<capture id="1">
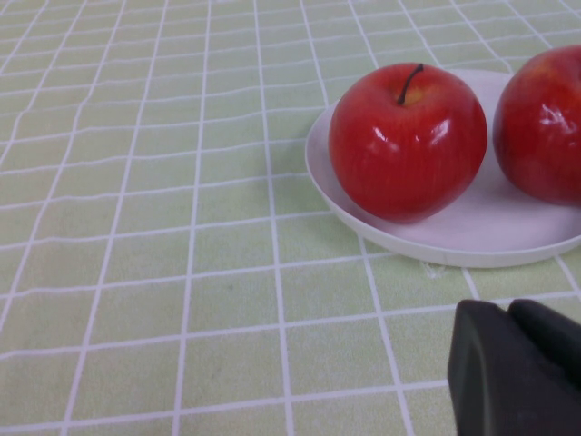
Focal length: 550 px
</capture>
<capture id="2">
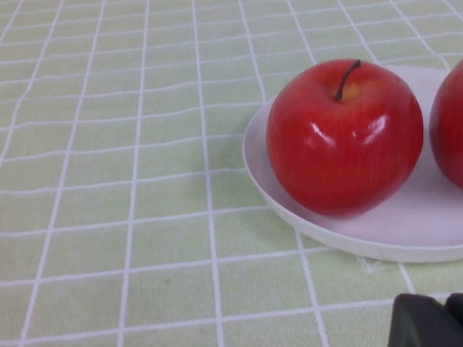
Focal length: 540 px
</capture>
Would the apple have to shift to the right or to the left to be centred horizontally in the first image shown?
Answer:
Left
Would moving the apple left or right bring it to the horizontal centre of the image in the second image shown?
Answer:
Left
